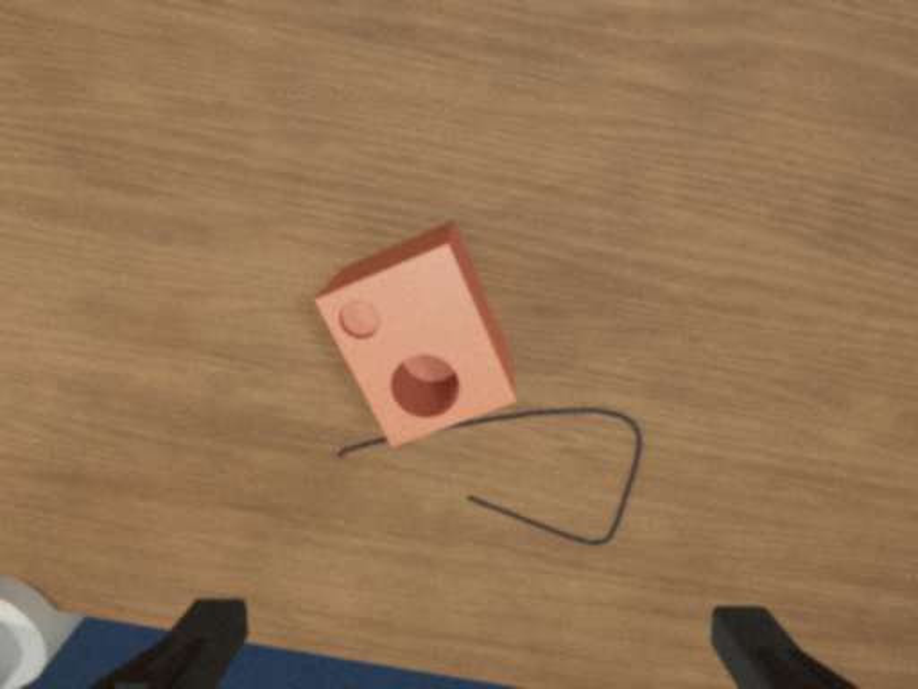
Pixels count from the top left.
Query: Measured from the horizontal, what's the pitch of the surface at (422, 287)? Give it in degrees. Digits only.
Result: 0
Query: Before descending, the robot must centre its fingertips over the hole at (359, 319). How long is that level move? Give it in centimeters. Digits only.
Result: 5.3
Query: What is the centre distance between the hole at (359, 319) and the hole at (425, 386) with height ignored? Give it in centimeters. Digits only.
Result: 4.4
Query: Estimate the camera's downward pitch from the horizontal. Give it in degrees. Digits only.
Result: 69
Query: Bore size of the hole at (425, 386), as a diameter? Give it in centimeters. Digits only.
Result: 3.3
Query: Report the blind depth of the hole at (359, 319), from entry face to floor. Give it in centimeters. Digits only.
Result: 0.6
